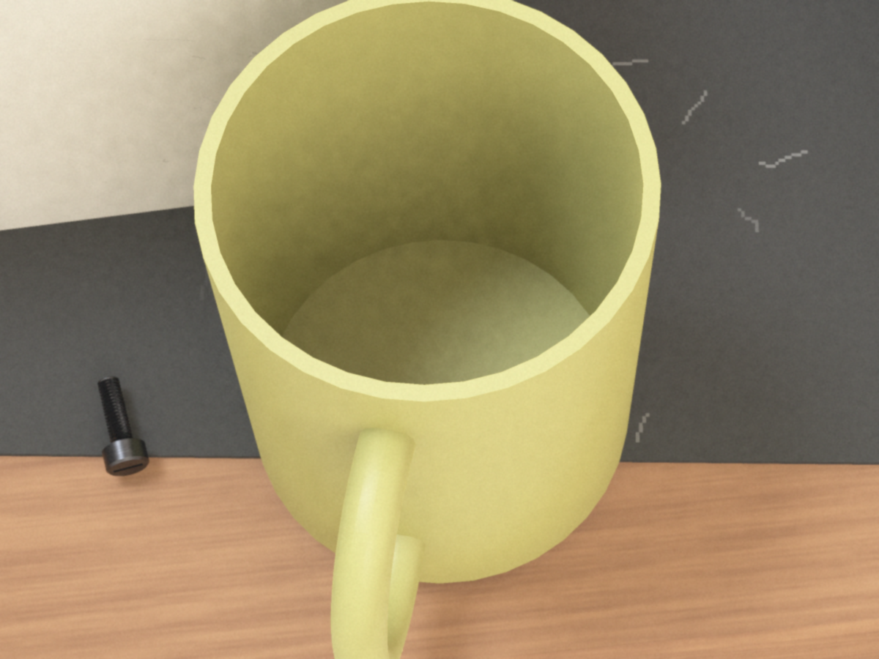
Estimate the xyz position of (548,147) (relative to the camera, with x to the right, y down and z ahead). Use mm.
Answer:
(22, -36, 424)

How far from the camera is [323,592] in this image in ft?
1.48

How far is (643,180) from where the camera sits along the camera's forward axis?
14.71 inches

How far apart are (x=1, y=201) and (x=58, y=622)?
95mm

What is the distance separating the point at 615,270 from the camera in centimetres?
43.0

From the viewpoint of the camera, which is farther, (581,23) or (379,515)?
(581,23)

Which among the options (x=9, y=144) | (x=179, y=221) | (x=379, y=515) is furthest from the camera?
(x=179, y=221)

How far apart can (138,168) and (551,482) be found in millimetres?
123

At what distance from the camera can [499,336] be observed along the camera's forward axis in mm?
469

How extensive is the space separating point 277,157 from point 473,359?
0.08 metres

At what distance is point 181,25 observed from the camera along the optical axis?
1.379ft

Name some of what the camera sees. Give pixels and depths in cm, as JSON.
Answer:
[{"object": "mug", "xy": [425, 269], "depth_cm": 47.6}]

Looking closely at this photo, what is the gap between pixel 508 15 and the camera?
0.39 metres

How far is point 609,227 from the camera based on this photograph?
16.62 inches

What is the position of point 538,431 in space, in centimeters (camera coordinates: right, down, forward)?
(1.8, 1.8, 38.4)

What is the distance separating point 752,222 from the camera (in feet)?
1.59

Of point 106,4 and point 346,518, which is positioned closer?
point 346,518

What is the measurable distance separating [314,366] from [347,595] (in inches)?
1.58
